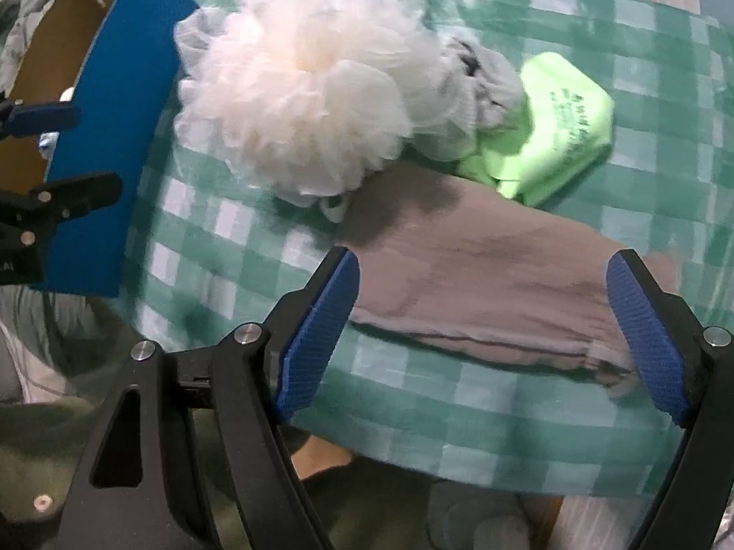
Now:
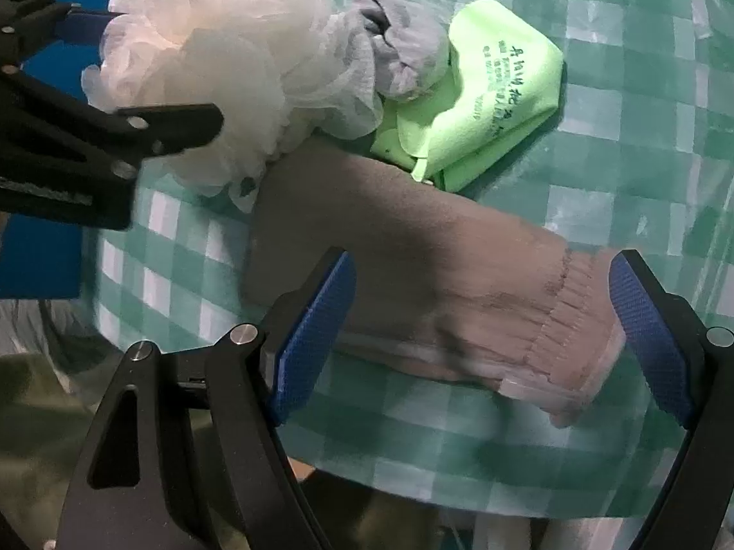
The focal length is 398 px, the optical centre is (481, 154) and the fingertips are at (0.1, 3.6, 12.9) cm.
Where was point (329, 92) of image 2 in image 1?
[436, 121]
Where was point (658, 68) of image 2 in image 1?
[684, 115]
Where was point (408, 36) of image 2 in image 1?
[497, 79]
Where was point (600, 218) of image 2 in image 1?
[641, 232]
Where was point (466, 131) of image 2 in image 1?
[547, 159]
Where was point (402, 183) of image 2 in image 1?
[489, 197]
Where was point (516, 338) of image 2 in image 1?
[591, 320]
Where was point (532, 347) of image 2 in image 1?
[602, 326]
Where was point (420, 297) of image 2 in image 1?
[502, 290]
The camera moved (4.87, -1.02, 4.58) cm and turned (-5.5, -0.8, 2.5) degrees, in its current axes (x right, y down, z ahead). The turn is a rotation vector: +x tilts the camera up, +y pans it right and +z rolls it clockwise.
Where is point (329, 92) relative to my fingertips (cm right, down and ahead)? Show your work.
Same point in image 1: (436, 121)
Lens distortion: too large to triangulate
Estimated depth ≈ 17.1 cm
Right of the camera ≈ -7.0 cm
Down from the camera ≈ -2.8 cm
From the fingertips = (right, down, depth) - fingertips = (-7.0, -2.8, 17.1) - (0.1, 3.6, 12.9) = (-7.1, -6.4, 4.2) cm
Between the fingers? no
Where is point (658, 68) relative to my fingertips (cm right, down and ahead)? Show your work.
Same point in image 1: (684, 115)
Lens distortion: too large to triangulate
Estimated depth ≈ 22.0 cm
Right of the camera ≈ 10.7 cm
Down from the camera ≈ -5.2 cm
From the fingertips = (right, down, depth) - fingertips = (10.7, -5.2, 22.0) - (0.1, 3.6, 12.9) = (10.6, -8.8, 9.1) cm
Between the fingers? no
